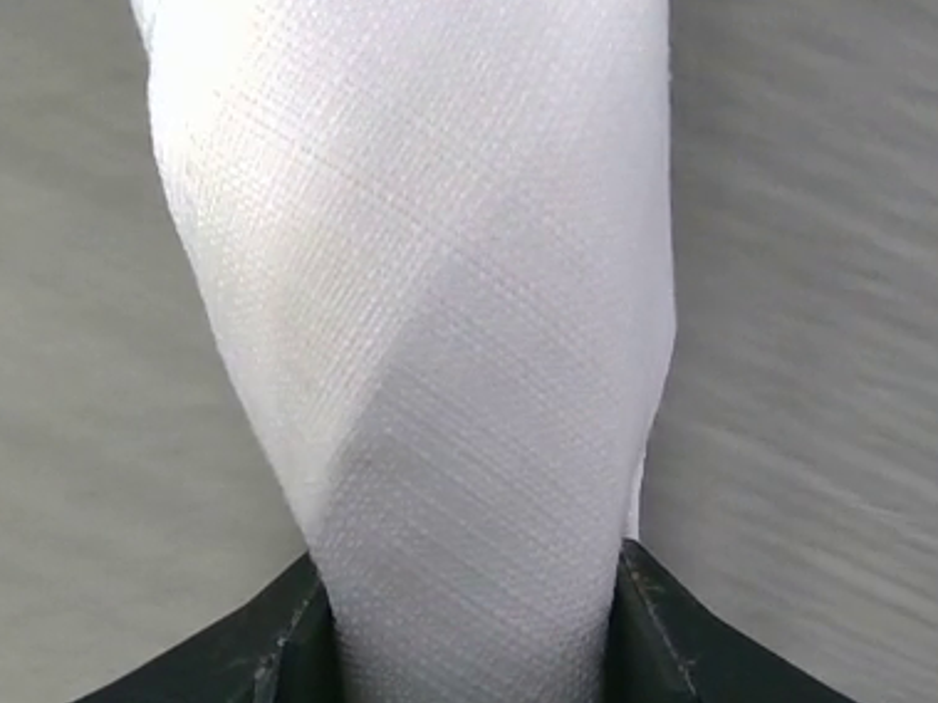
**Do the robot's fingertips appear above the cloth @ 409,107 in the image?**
No.

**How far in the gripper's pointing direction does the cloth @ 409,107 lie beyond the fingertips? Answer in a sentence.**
The cloth @ 409,107 is 1.0cm ahead.

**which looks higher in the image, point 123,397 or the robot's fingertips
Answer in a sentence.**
In the image, point 123,397 appears higher than the robot's fingertips.

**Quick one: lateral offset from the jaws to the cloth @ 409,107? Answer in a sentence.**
My estimate is 0.7cm left.

